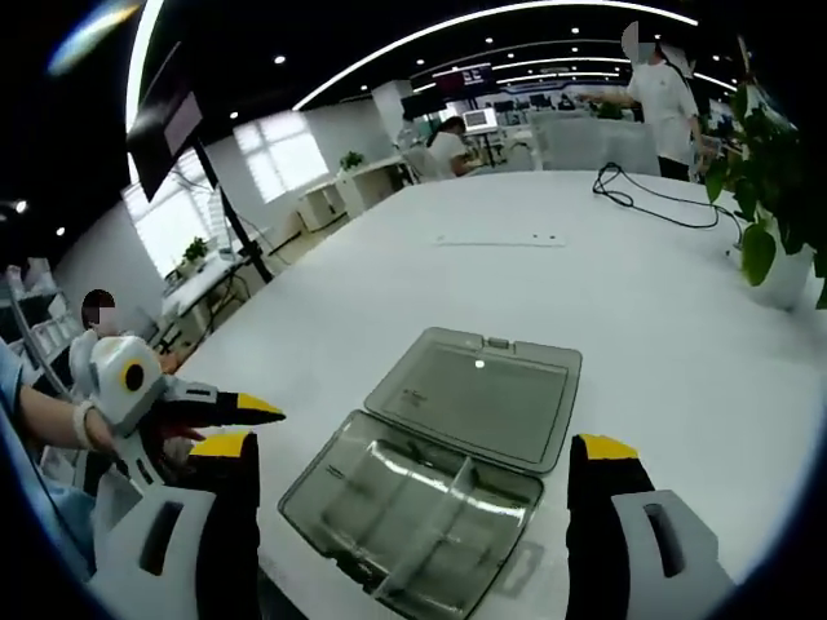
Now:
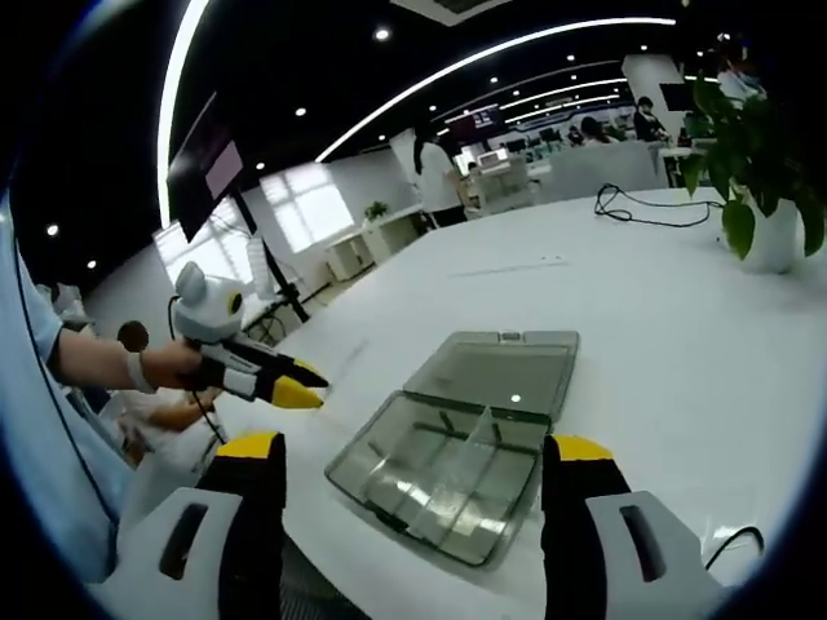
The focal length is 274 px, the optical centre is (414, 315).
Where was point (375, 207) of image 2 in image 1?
[350, 157]
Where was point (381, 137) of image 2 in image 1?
[363, 87]
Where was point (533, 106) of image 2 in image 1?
[526, 71]
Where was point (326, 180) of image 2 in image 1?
[302, 128]
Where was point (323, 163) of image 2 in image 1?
[300, 111]
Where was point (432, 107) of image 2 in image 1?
[419, 61]
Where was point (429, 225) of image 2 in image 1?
[406, 178]
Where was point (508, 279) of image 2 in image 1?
[493, 256]
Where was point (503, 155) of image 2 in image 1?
[490, 115]
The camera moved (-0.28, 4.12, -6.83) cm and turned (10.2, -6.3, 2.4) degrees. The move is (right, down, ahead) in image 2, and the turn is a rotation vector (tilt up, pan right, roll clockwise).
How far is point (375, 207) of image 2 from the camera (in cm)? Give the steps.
In image 1: (350, 157)
Lens distortion: too large to triangulate
Depth ~ 415.2 cm
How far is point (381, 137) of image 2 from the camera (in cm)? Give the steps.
In image 1: (363, 87)
Lens distortion: too large to triangulate
Depth ~ 512.3 cm
